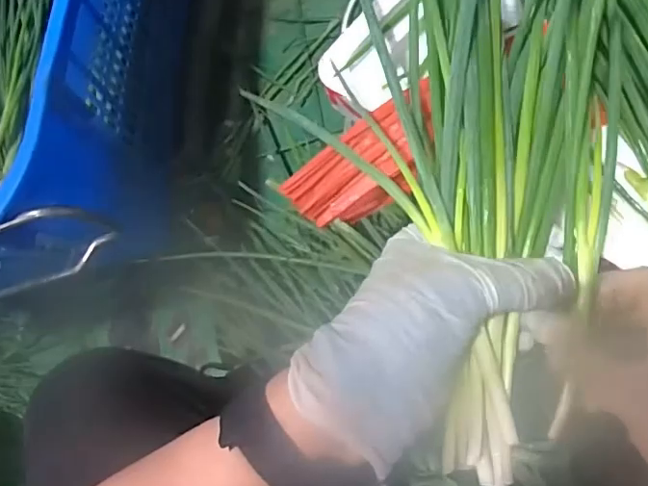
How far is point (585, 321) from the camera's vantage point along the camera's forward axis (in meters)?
0.242

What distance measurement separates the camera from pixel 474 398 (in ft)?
0.841

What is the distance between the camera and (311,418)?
226 millimetres

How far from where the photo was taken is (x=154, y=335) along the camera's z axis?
782mm

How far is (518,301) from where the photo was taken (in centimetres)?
23.3

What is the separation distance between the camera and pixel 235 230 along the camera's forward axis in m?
0.783

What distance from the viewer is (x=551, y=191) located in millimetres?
258

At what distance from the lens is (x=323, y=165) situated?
0.342 meters

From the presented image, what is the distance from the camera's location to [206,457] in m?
0.233
